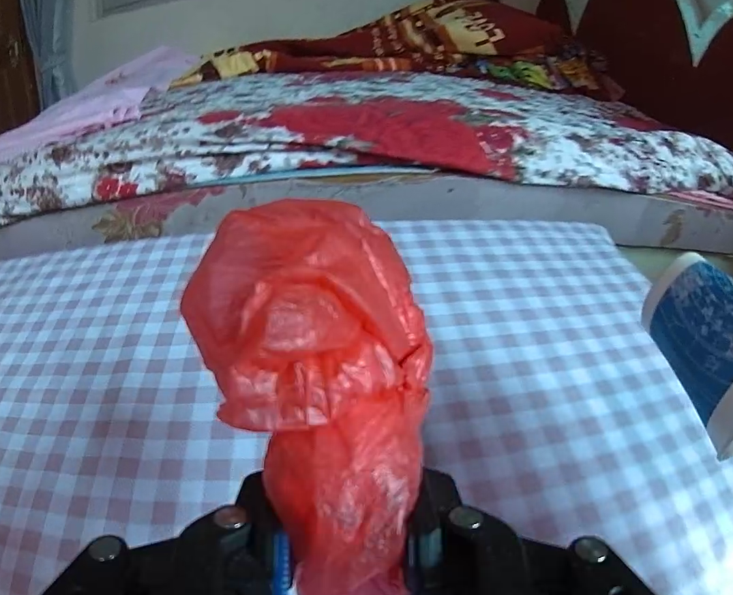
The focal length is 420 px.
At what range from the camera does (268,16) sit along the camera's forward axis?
148.2 cm

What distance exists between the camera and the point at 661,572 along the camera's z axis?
0.15m

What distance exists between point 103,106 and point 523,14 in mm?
1308

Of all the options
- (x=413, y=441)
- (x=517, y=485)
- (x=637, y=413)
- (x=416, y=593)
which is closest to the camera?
(x=416, y=593)

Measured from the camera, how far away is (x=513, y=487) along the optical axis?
203 mm

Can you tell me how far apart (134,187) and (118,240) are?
0.08 m

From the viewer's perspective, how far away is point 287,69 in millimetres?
1075

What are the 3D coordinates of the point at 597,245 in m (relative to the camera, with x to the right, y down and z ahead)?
(0.266, -0.064, 0.428)

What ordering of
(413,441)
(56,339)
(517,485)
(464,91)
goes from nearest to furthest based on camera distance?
(413,441) → (517,485) → (56,339) → (464,91)

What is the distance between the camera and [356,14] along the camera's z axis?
5.037ft

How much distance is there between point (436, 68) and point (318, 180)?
0.95m

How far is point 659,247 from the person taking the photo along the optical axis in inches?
24.29

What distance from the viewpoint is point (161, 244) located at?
407 mm

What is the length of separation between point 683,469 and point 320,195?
0.45 m

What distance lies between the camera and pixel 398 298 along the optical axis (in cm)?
10.3

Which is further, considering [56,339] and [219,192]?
[219,192]

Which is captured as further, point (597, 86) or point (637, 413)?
point (597, 86)

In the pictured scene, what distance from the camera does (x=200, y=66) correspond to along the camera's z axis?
1.06 m

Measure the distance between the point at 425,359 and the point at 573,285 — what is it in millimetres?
318

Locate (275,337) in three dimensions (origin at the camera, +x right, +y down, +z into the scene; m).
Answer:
(-0.020, 0.009, 0.090)

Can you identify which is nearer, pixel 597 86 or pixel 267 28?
pixel 597 86

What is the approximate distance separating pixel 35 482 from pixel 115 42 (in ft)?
6.51

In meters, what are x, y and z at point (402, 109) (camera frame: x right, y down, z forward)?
(0.054, -0.272, 0.560)
